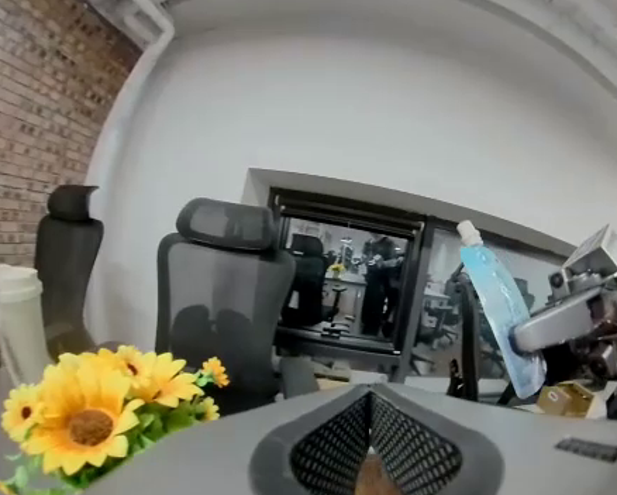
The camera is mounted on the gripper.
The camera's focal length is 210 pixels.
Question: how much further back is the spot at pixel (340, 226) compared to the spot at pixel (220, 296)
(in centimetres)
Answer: Approx. 50.2 cm

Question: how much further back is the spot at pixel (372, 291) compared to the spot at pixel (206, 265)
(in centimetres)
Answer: Approx. 42.8 cm

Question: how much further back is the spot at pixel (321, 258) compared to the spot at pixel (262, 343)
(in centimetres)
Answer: Approx. 55.7 cm

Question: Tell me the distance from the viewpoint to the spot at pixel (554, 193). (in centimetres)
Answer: Approx. 69.7 cm

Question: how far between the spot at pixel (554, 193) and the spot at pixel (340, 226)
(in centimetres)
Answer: Approx. 132.3 cm

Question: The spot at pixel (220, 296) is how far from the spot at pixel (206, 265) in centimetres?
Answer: Approx. 12.5 cm

